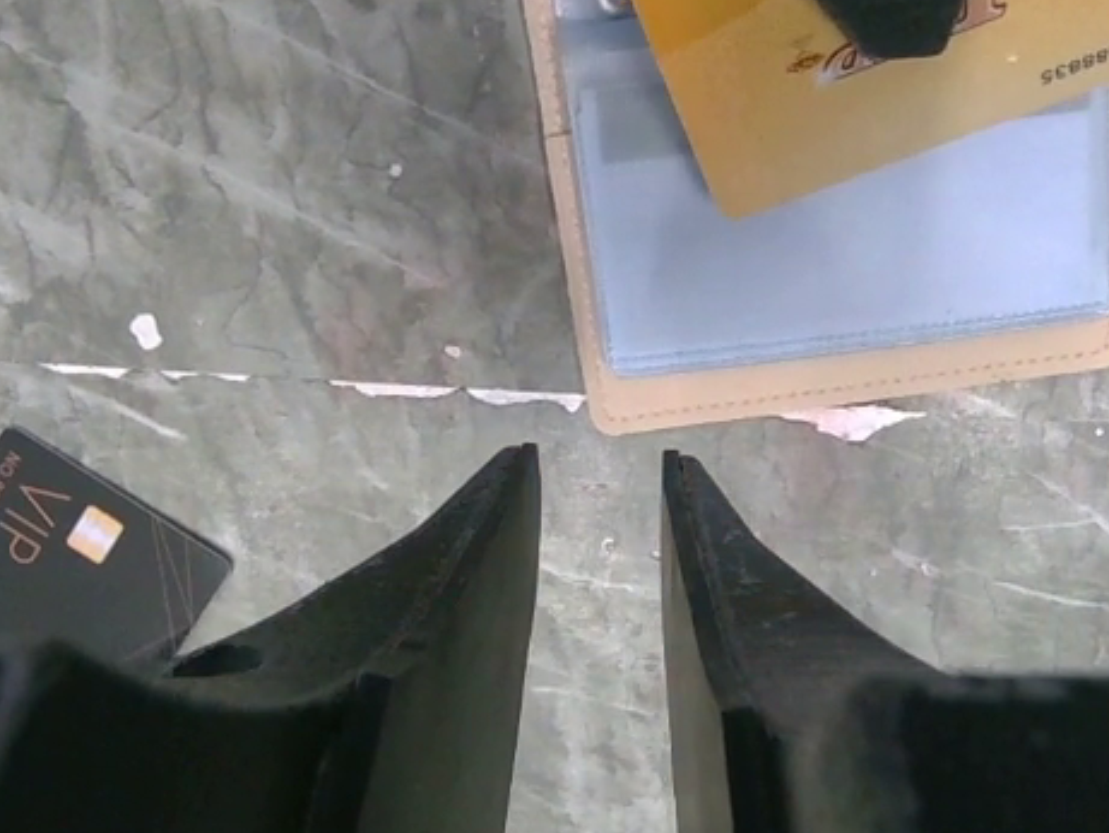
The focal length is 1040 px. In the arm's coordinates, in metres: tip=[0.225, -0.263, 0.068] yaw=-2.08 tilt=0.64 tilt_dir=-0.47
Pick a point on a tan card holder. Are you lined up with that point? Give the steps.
Tan card holder: at (924, 280)
Going straight down, the gripper lands at: (620, 372)
Error right in the picture ≈ 0.056 m
Error up in the picture ≈ 0.020 m
Picture right, in the arm's axes = (cos(yaw), sin(yaw)) = (cos(-2.08), sin(-2.08)) = (-0.487, -0.873)
Picture up, in the arm's axes = (-sin(yaw), cos(yaw)) = (0.873, -0.487)
Move = error right × picture right + error up × picture up = 0.056 × (-0.487, -0.873) + 0.020 × (0.873, -0.487) = (-0.010, -0.059) m
Goal = tip + move = (0.225, -0.263) + (-0.010, -0.059) = (0.215, -0.322) m
Length of the move = √((-0.010)² + (-0.059)²) = 0.060 m
Lined up (within 0.02 m)? 0.060 ≥ 0.02, so no
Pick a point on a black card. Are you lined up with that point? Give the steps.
Black card: at (61, 562)
Going straight down, the gripper lands at: (620, 372)
Error right in the picture ≈ -0.119 m
Error up in the picture ≈ -0.043 m
Picture right, in the arm's axes = (cos(yaw), sin(yaw)) = (cos(-2.08), sin(-2.08)) = (-0.487, -0.873)
Picture up, in the arm's axes = (-sin(yaw), cos(yaw)) = (0.873, -0.487)
Move = error right × picture right + error up × picture up = -0.119 × (-0.487, -0.873) + (-0.043) × (0.873, -0.487) = (0.020, 0.125) m
Goal = tip + move = (0.225, -0.263) + (0.020, 0.125) = (0.245, -0.138) m
Length of the move = √(0.020² + 0.125²) = 0.127 m
Lined up (within 0.02 m)? 0.127 ≥ 0.02, so no
